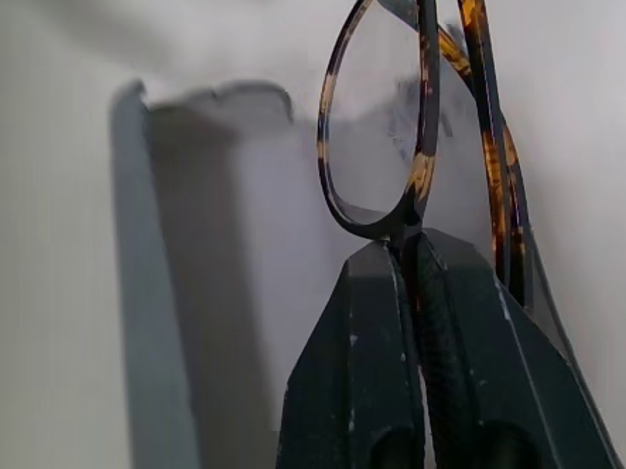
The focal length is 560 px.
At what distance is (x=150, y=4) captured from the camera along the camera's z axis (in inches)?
8.59

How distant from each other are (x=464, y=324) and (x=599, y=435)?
0.019m

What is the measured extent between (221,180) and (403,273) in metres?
0.109

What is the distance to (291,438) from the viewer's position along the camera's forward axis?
0.061m

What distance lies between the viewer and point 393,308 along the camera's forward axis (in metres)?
0.071

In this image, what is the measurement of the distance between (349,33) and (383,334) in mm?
126

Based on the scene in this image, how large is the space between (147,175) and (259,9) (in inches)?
4.03

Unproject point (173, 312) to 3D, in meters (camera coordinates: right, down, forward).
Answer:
(-0.033, 0.019, 0.137)

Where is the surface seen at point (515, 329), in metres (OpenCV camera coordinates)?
(0.024, 0.012, 0.066)

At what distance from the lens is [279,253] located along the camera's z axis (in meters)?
0.175

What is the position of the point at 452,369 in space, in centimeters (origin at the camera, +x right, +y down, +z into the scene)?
(1.6, 1.6, 6.4)

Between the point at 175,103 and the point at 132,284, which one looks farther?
the point at 175,103

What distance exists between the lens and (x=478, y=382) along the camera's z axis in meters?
0.061

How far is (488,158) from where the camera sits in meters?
0.101

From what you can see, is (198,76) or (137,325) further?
(198,76)

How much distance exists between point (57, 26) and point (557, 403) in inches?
8.51

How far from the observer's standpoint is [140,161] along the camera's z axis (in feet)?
0.507

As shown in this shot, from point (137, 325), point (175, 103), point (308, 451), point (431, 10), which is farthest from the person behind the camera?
point (175, 103)

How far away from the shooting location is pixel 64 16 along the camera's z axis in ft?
0.697

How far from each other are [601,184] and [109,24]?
0.189 metres

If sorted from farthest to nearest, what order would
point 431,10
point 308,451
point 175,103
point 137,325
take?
point 175,103 → point 137,325 → point 431,10 → point 308,451

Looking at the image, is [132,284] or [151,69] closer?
[132,284]

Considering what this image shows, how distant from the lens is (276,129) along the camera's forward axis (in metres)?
0.193
